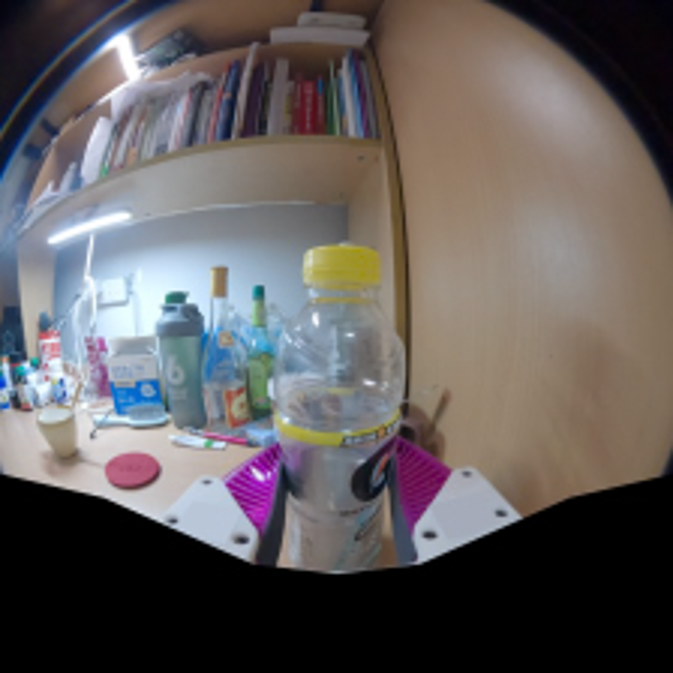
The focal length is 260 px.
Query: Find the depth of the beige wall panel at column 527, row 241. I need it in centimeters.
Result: 15.4 cm
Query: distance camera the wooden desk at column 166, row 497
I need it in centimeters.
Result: 20.6 cm
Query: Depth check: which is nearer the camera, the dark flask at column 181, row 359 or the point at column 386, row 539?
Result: the point at column 386, row 539
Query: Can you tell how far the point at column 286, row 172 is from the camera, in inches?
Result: 16.3 in
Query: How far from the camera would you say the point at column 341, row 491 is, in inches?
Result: 3.9 in
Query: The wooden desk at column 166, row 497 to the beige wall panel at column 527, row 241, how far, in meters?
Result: 0.435 m
